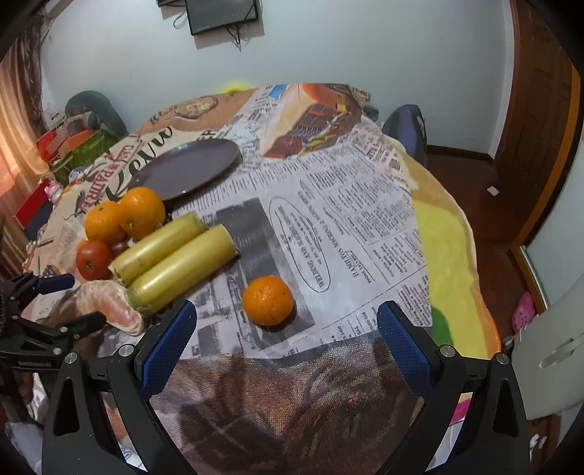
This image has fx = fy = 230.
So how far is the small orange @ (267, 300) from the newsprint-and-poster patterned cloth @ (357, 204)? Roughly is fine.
6 inches

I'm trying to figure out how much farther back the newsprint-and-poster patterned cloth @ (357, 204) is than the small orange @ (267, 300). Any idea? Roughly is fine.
4 inches

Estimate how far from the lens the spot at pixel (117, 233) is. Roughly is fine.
9 inches

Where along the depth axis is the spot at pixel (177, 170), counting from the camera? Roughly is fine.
13 inches

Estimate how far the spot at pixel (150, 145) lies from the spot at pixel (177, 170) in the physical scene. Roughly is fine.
7 inches

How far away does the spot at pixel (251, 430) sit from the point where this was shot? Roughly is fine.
4 inches

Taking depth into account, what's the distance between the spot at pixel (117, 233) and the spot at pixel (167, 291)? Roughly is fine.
5 inches

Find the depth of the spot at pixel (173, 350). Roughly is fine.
3 inches

